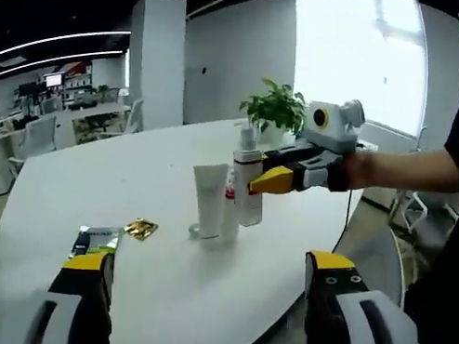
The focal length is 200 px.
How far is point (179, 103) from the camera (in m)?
3.180
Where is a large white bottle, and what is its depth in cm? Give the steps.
Location: (246, 158)
Opposite edges: (234, 176), (257, 176)
Size in pixels = 257 − 234 = 23 px
True size ≈ 2.6 cm
Distance = focal length × true size / size in pixels = 200 × 2.6 / 23 = 22.6 cm
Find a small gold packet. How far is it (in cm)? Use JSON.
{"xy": [141, 228], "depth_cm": 43.3}
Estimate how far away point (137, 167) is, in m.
0.737
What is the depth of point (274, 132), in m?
1.048
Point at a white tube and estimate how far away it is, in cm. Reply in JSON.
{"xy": [209, 177], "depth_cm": 32.4}
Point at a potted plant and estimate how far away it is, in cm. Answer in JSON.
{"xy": [277, 112], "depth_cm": 96.0}
